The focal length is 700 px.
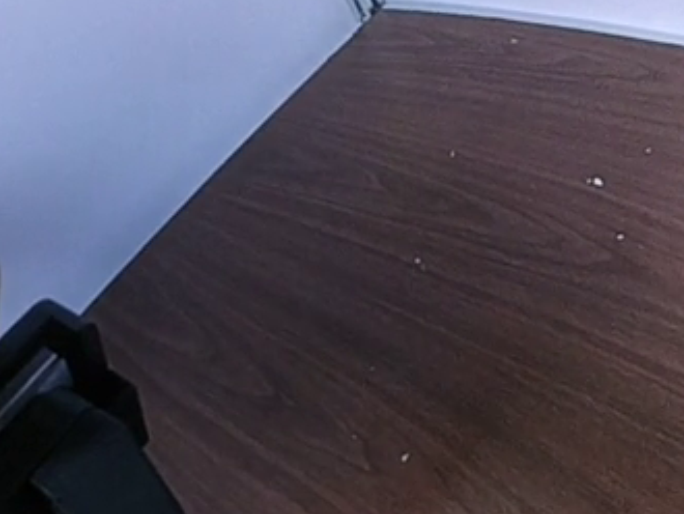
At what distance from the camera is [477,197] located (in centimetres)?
51.9

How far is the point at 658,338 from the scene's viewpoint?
38.3 cm

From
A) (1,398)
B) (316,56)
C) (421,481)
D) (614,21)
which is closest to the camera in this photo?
(1,398)

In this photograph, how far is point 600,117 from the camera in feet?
1.718

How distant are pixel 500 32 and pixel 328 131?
0.197m

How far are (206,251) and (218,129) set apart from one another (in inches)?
7.51

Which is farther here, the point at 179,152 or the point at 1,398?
the point at 179,152

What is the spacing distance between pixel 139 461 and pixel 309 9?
0.749 metres

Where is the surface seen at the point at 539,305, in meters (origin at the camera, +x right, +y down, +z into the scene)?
(0.126, 0.029, 0.434)

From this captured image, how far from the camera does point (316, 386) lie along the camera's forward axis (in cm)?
46.4

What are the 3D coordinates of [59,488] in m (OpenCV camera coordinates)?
(-0.048, 0.040, 0.110)

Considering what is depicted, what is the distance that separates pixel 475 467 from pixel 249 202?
0.343 m

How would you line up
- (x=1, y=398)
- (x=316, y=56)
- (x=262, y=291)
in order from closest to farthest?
1. (x=1, y=398)
2. (x=262, y=291)
3. (x=316, y=56)

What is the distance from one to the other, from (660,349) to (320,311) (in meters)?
0.240

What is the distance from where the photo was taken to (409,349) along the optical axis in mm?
453

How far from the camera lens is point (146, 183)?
2.297 ft

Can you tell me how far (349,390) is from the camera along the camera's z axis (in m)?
0.452

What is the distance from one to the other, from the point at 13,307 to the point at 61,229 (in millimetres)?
90

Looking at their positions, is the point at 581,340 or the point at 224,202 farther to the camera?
the point at 224,202

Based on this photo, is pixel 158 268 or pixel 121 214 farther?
pixel 121 214

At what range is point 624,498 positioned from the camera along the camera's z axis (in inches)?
13.08

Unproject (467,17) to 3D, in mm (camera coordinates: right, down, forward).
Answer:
(132, -247, 694)

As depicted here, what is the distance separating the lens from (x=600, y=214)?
0.460 metres
